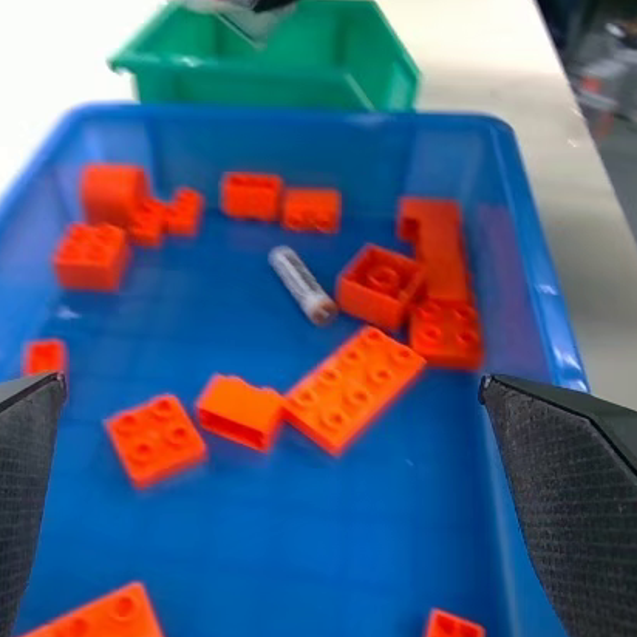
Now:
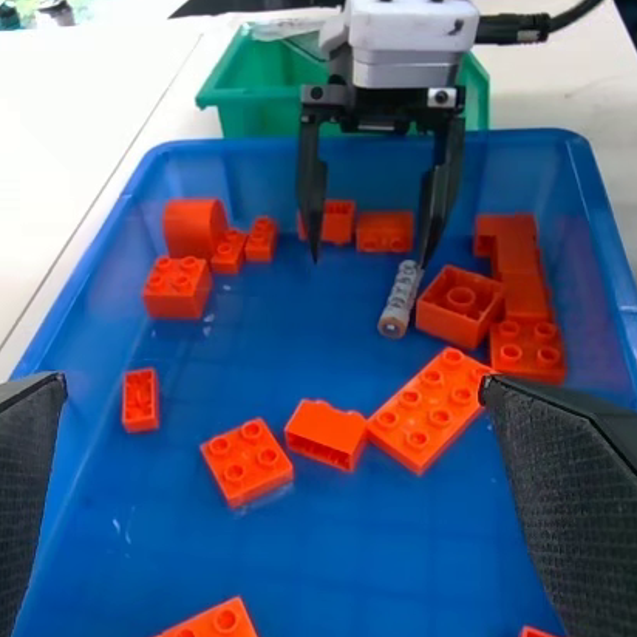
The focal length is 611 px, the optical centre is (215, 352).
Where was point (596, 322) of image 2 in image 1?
[513, 304]
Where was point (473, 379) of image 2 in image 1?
[393, 361]
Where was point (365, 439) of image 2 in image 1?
[281, 419]
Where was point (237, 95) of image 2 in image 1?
[158, 60]
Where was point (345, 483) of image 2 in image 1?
[258, 462]
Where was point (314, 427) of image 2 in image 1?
[228, 404]
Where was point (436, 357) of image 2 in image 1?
[357, 337]
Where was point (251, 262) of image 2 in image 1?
[172, 233]
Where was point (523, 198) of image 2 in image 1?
[447, 183]
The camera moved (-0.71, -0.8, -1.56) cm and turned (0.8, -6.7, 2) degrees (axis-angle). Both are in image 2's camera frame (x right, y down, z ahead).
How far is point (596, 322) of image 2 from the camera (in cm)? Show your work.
In image 1: (513, 304)
Lens distortion: too large to triangulate
Depth ≈ 22.9 cm
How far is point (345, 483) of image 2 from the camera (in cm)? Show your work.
In image 1: (258, 462)
Lens distortion: small
Corrected for the turn = (258, 462) rotated by (-0.8, 6.7, -2) degrees = (335, 470)
Disparity in y = 470 − 483 = -13 px
Pixels from centre = 470 − 352 = 118 px
Depth = (focal length × move down − pixels from centre × move ahead) / disparity = (611 × (-0.8) − 118 × (-1.56)) / (-13) = (-488.8 − (-184.08)) / (-13) = -304.72 / (-13) = 23.4 cm
